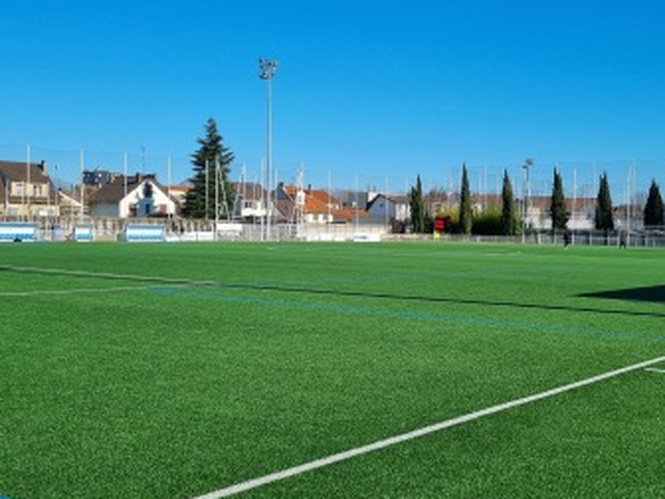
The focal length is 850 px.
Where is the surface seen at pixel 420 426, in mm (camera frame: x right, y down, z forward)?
(645, 1295, 6193)

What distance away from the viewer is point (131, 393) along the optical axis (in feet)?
24.3

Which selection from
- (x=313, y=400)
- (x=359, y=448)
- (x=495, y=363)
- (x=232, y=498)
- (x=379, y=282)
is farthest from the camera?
(x=379, y=282)

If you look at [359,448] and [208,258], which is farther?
[208,258]

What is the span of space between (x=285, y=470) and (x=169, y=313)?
906 centimetres

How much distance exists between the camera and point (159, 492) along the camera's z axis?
4.69m

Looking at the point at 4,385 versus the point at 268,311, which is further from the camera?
the point at 268,311

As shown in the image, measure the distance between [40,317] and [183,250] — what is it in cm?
3031

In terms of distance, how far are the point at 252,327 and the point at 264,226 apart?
5957cm

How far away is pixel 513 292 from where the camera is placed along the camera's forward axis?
19.3 metres

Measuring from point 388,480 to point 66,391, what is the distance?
368 cm

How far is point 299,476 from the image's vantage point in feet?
16.3

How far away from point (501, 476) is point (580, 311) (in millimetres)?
10466

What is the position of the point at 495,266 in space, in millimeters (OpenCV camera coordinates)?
(6170, 636, 31859)

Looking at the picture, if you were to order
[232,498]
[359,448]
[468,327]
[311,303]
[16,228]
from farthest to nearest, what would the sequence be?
1. [16,228]
2. [311,303]
3. [468,327]
4. [359,448]
5. [232,498]

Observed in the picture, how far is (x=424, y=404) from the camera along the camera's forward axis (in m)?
6.98

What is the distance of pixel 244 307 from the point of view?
48.8ft

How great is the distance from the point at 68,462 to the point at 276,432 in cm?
142

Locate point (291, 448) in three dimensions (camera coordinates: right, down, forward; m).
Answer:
(-0.26, 1.30, 5.58)

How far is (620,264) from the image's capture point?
3506 cm

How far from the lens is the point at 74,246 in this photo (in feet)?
152

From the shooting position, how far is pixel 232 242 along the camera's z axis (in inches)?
2456

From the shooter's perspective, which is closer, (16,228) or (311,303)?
(311,303)
